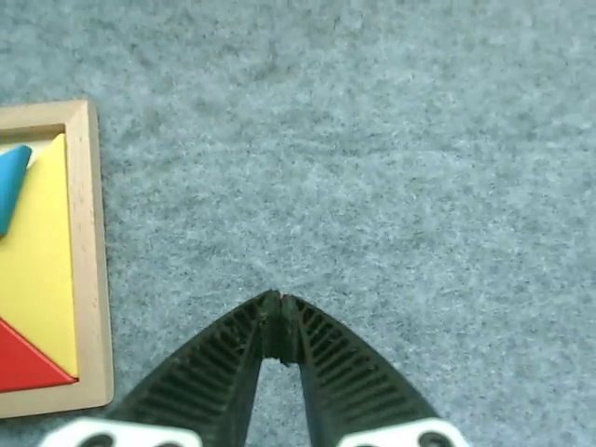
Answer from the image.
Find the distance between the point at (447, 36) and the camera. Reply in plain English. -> I'd say 0.19m.
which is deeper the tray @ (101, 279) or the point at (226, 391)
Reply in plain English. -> The tray @ (101, 279), it's more distant.
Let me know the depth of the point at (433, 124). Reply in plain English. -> Close to 0.19m.
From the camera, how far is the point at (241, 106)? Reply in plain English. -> Approximately 0.18m.
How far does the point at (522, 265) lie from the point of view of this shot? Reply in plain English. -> Roughly 0.18m.
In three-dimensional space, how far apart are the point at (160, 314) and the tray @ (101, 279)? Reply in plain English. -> Approximately 0.03m.
